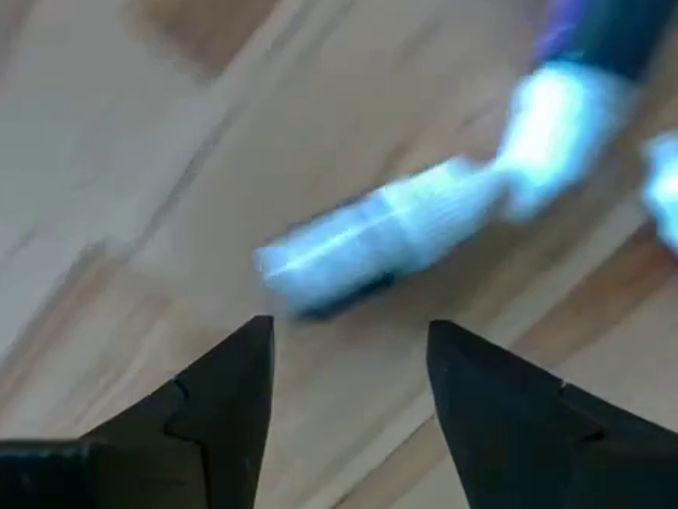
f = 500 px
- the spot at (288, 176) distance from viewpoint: 10.2 cm
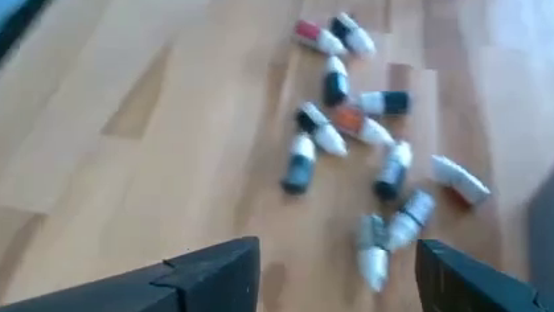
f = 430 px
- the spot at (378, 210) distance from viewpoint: 29.8 cm
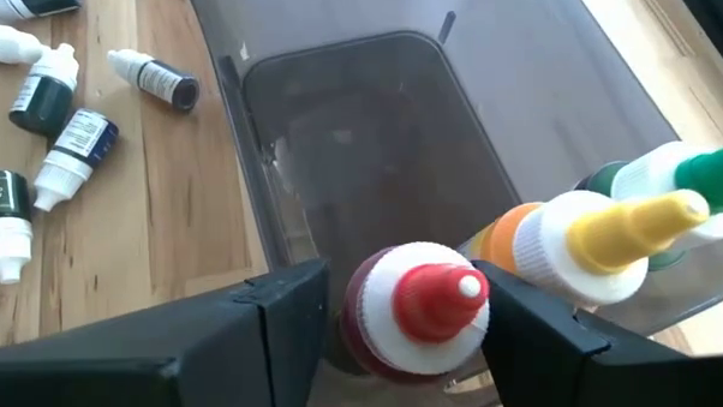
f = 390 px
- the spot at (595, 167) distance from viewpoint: 21.3 cm
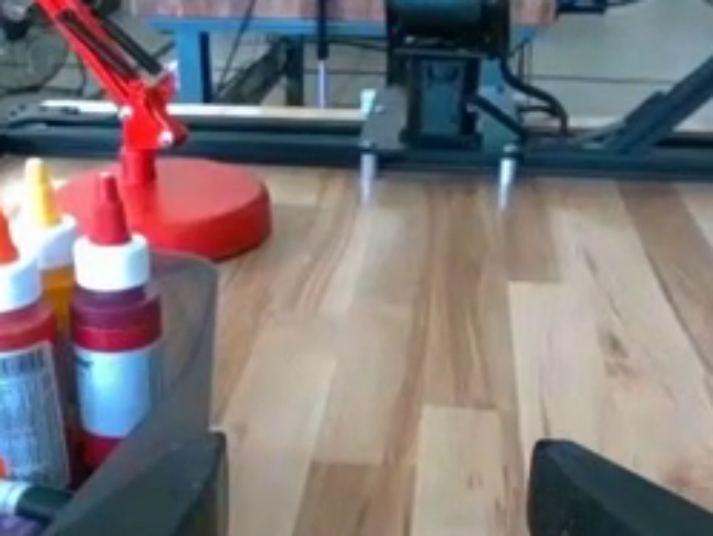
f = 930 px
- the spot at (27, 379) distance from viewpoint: 33.8 cm
